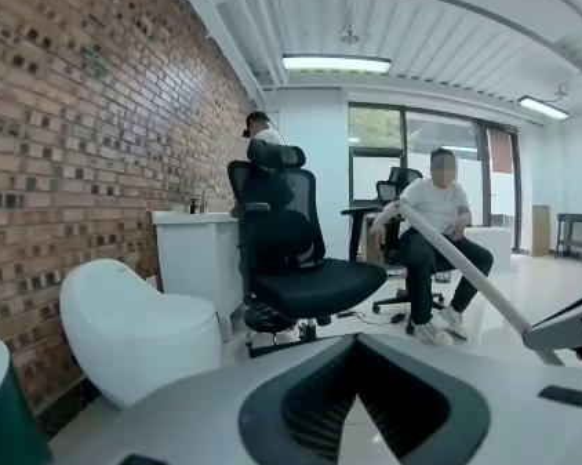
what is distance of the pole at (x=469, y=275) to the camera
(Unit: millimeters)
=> approximately 200 mm
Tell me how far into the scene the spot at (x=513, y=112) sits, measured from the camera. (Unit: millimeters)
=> approximately 2012 mm
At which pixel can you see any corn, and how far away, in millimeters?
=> no corn visible
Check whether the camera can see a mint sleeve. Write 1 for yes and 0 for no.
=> 0
